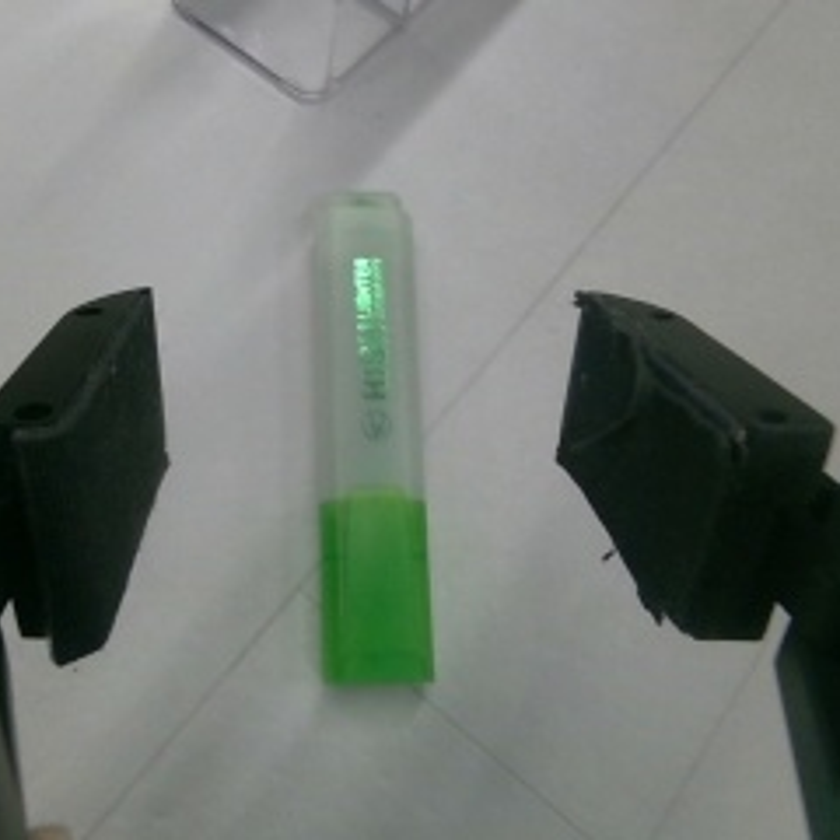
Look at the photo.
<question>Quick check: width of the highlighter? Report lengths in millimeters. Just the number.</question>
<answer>24</answer>
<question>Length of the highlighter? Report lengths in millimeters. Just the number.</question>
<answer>118</answer>
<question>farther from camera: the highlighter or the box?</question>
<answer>box</answer>
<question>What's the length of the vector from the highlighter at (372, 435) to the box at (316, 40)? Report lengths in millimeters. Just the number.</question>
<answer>127</answer>
